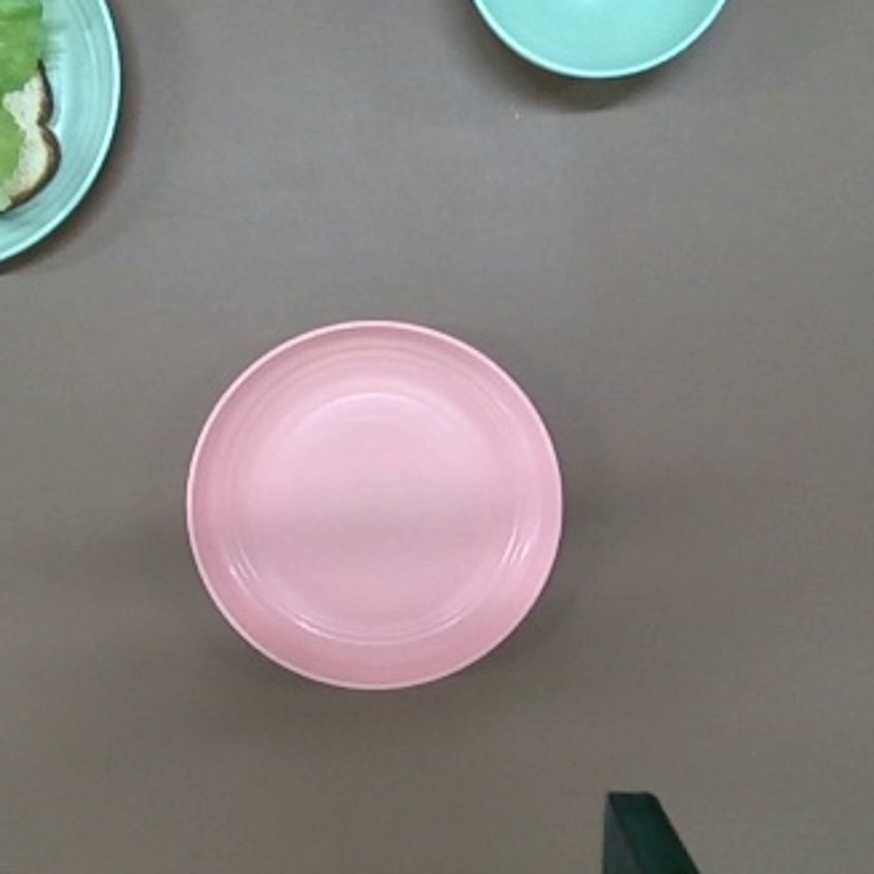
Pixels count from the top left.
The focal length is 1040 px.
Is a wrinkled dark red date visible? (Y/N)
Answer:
N
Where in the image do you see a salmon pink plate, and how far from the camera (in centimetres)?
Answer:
(375,503), 57.1 cm
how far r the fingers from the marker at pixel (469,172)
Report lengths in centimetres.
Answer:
marker not visible
